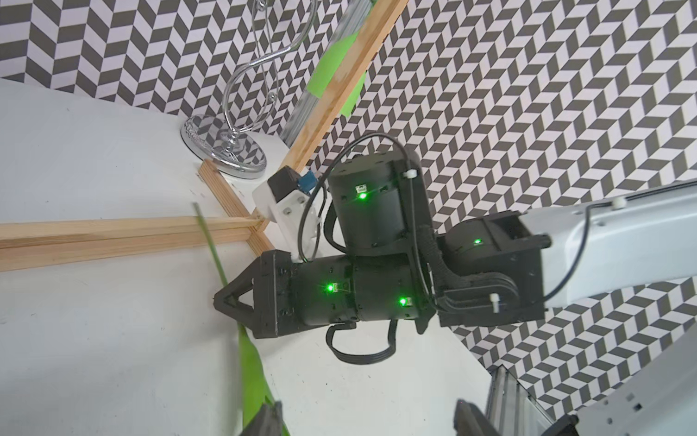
**Question:** What is the distance between the camera and the spot at pixel (70, 151)?
**Answer:** about 36.6cm

**Question:** i need the depth for the spot at pixel (155, 34)
**Answer:** about 47.3cm

**Question:** Depth reading at the spot at pixel (159, 281)?
**Answer:** about 31.6cm

**Question:** Give me the depth of the spot at pixel (620, 70).
**Answer:** about 51.2cm

**Question:** Is the spot at pixel (150, 308) farther from the camera than the spot at pixel (571, 38), or is it the other way around?
**Answer:** the spot at pixel (571, 38)

**Question:** If you measured straight from the spot at pixel (155, 34) to the spot at pixel (446, 78) with a ruler, what would you get?
**Answer:** about 50.5cm

**Question:** Please determine how far apart the spot at pixel (159, 281) and the spot at pixel (150, 308) are.
**Answer:** about 3.2cm

